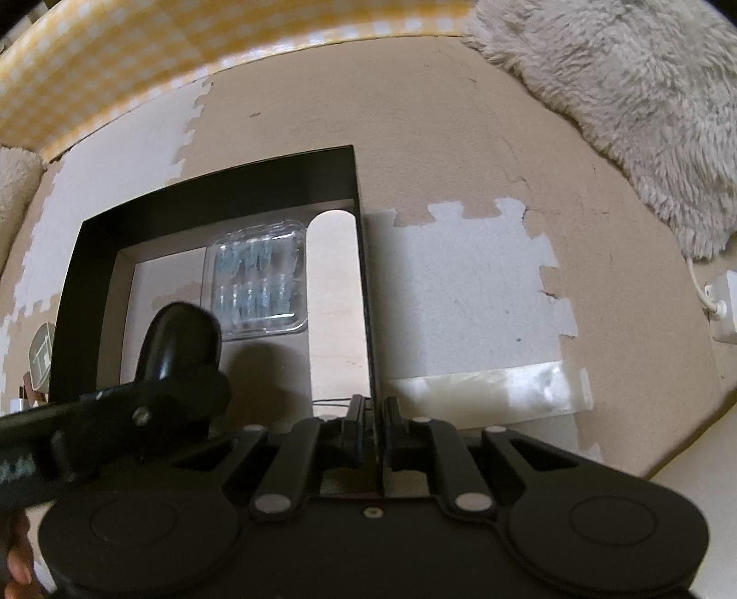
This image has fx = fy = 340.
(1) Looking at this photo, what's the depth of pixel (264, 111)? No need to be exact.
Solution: 28 cm
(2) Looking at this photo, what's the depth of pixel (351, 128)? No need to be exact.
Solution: 26 cm
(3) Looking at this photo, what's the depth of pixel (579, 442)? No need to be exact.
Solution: 17 cm
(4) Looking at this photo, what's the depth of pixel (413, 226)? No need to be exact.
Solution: 22 cm
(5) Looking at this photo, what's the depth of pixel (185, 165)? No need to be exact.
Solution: 26 cm
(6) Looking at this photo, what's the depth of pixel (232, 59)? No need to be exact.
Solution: 31 cm
